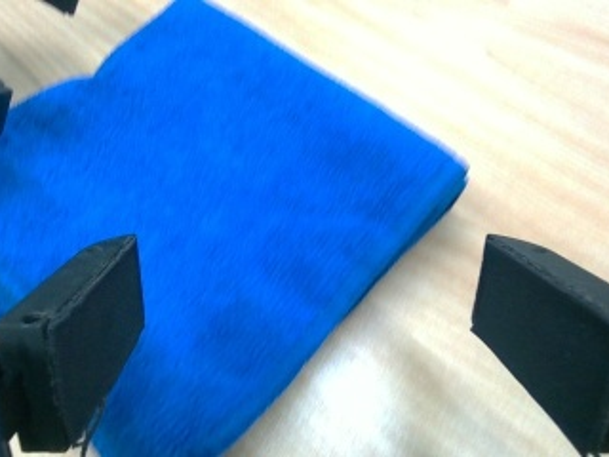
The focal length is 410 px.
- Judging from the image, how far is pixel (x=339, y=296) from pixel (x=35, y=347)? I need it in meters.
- 0.082 m
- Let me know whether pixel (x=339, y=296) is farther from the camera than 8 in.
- No
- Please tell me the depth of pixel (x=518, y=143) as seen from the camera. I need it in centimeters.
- 18.2 cm
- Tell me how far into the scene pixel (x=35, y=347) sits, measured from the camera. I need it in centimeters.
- 5.7 cm
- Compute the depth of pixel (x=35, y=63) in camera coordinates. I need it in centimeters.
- 20.7 cm
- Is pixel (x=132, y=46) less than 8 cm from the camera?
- No
